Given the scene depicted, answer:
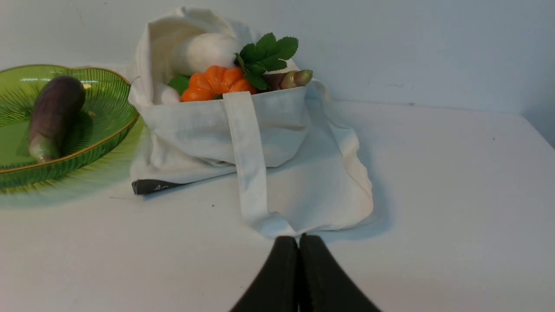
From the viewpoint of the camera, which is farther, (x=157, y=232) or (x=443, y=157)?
(x=443, y=157)

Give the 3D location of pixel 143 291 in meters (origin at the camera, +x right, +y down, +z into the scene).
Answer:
(-0.093, 0.092, 0.277)

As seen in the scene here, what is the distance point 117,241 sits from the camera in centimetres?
31.3

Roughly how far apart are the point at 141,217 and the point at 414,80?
1.305 ft

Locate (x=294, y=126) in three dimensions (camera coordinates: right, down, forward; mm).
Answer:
(19, -35, 411)

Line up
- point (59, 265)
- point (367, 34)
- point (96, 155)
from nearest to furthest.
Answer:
point (59, 265) < point (96, 155) < point (367, 34)

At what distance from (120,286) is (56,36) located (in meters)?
0.406

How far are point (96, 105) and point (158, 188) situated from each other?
0.581ft

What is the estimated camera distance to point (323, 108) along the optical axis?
0.510 meters

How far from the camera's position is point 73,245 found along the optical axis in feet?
1.007

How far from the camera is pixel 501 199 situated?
0.393 metres

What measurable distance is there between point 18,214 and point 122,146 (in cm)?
11.9

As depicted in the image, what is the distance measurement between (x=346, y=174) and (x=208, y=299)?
19.9 centimetres

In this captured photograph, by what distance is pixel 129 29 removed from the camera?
52.4 cm

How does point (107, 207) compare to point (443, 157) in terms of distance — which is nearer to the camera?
point (107, 207)

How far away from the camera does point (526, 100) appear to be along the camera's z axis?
541 millimetres

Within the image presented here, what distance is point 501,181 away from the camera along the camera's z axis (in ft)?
1.374

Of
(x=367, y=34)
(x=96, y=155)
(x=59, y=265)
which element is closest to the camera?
(x=59, y=265)

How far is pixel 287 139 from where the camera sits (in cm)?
40.8

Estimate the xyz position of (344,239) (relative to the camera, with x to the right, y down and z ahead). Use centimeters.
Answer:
(5.7, 6.7, 33.2)

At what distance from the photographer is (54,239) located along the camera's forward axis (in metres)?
0.310

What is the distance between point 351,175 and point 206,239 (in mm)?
167
